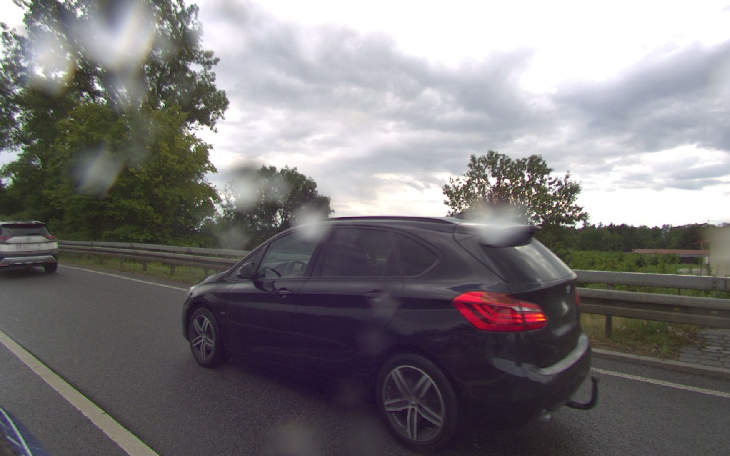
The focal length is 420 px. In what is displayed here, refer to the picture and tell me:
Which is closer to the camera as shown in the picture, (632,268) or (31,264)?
(632,268)

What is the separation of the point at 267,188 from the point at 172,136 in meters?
16.1

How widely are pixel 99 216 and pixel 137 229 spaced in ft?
12.6

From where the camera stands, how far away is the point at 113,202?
2510cm

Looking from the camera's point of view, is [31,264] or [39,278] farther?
[39,278]

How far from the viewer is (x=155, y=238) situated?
76.5 ft

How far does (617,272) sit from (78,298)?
9.98 meters

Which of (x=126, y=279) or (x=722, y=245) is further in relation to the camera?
(x=722, y=245)

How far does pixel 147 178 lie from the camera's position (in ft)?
70.3

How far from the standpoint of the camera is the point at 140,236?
75.0ft

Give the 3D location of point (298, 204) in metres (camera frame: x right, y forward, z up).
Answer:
(-6.41, 39.49, 2.16)

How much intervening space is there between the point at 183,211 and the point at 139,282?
62.4 feet

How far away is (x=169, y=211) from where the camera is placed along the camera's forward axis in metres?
23.0

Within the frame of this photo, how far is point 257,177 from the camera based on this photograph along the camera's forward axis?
133 ft

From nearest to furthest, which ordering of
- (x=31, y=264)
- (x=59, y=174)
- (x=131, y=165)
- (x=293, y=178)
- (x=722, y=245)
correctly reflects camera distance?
1. (x=31, y=264)
2. (x=131, y=165)
3. (x=59, y=174)
4. (x=293, y=178)
5. (x=722, y=245)

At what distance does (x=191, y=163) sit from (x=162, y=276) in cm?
1208

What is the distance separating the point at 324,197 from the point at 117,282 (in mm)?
35096

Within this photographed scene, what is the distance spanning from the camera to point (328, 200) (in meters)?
41.4

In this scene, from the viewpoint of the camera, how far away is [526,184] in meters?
28.4

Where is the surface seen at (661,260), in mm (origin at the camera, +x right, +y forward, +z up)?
(1462, 2124, -153)

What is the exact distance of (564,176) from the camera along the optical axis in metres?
28.0

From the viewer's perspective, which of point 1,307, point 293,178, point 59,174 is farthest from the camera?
point 293,178

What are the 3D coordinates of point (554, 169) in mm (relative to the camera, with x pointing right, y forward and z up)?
(11079, 24881, 3330)
